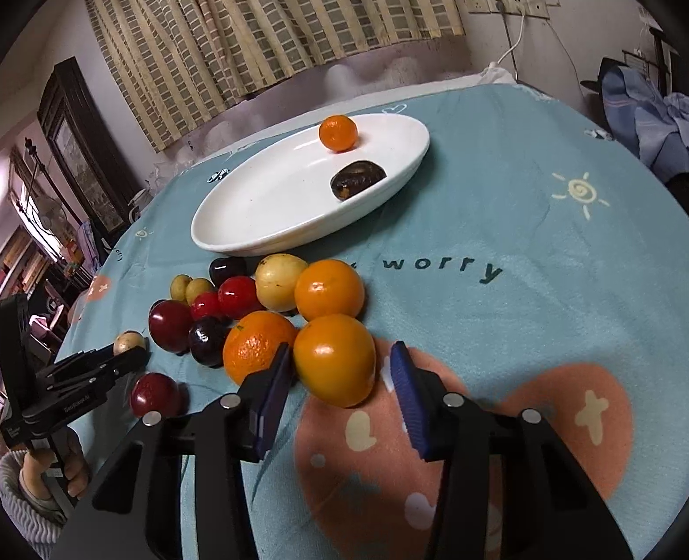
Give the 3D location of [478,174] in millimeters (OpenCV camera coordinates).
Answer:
(104, -81, 181)

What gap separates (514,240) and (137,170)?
73.56 inches

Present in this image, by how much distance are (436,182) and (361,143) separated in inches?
5.56

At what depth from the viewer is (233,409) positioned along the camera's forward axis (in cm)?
6.8

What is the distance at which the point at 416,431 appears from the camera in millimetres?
71

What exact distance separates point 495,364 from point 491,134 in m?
0.222

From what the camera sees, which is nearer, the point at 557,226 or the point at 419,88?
the point at 557,226

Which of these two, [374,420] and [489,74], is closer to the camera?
[374,420]

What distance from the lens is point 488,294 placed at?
121mm

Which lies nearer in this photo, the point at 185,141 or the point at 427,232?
the point at 427,232

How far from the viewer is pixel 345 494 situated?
8.8 cm

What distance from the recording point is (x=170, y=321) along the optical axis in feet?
0.548

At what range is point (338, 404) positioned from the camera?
0.112 meters

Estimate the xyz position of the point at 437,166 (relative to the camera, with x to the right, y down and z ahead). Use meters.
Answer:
(0.081, -0.100, 0.214)

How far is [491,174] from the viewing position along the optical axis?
0.567 ft

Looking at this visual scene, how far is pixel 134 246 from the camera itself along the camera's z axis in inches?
14.51

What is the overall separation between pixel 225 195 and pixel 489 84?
0.425m
